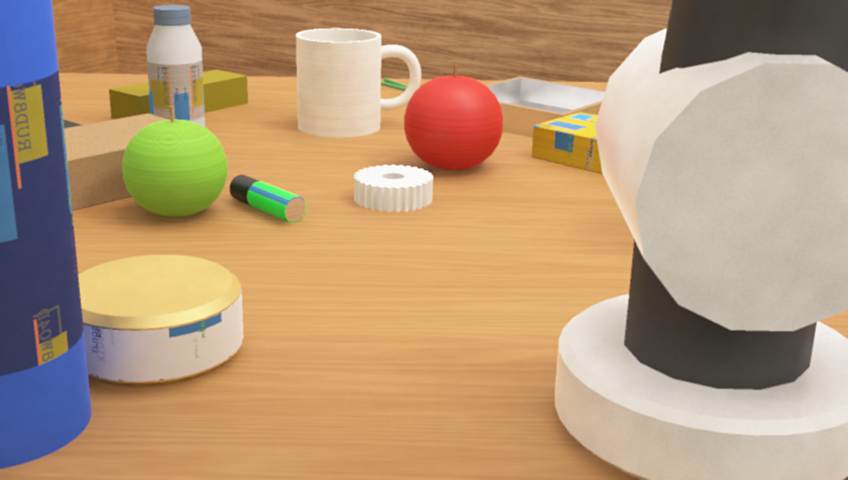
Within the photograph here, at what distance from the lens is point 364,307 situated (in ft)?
1.864

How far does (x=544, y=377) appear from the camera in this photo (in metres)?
0.496

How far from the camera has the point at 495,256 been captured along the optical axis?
0.645 meters

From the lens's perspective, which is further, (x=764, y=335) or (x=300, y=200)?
(x=300, y=200)

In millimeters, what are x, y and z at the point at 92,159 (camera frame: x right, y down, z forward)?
(-223, -54, 708)

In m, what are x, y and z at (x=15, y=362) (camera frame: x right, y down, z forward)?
(-0.157, 0.047, 0.402)

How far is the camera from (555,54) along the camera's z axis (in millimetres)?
3699

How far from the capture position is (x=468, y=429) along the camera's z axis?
45.0cm

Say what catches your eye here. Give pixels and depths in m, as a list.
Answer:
- battery [268, 198]: 0.698 m
- mug [345, 81]: 0.891 m

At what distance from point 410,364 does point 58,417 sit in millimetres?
164

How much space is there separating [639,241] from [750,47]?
79 mm

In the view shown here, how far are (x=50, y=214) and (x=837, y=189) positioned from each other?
290mm

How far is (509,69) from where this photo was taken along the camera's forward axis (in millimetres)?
3813

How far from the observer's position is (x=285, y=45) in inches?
170.60

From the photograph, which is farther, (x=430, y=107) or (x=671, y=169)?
(x=430, y=107)

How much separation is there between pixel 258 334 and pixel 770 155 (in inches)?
10.85

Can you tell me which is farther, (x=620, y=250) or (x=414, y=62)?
(x=414, y=62)

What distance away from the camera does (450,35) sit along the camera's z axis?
3.904 m
